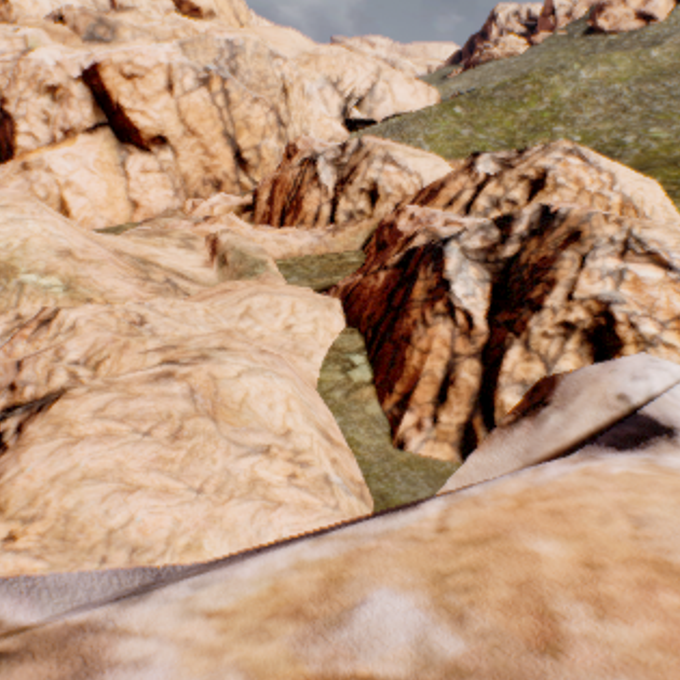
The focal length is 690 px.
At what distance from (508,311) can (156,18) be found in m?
70.4

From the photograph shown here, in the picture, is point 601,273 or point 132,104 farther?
point 132,104

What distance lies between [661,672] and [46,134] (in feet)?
217

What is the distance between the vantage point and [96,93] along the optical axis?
61378mm

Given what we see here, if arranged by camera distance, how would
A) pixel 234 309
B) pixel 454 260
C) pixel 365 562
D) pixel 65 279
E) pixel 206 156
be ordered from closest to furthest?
1. pixel 365 562
2. pixel 454 260
3. pixel 234 309
4. pixel 65 279
5. pixel 206 156

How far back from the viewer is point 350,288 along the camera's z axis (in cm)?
2578

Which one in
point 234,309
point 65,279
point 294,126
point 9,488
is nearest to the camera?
point 9,488

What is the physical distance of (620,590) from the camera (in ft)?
11.5

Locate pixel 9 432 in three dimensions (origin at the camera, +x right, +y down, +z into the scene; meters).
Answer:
(-7.29, 2.00, 15.41)

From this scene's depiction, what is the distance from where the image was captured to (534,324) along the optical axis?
18000mm

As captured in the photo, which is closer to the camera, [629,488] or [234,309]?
[629,488]

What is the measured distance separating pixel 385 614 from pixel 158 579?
4.76 ft

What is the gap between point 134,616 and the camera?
361cm

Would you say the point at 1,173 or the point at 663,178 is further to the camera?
the point at 1,173

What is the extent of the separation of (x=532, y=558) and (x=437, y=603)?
26.1 inches

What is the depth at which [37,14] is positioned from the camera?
72410 mm

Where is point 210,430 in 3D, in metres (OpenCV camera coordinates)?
(-2.84, 1.94, 15.28)

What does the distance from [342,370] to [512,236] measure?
6838 mm

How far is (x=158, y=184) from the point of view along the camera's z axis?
60.4m

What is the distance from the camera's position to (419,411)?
741 inches

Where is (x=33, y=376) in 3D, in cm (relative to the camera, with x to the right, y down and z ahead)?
(-729, 82, 1651)

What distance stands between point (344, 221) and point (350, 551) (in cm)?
4337

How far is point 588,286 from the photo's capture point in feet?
58.7
